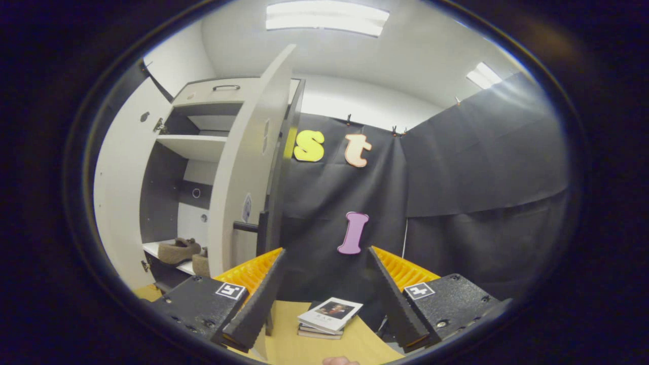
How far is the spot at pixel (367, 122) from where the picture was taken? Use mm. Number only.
1053
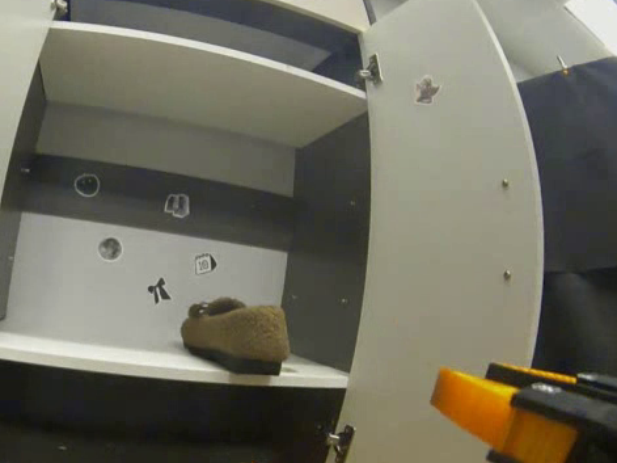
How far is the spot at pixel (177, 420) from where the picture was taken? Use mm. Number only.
681
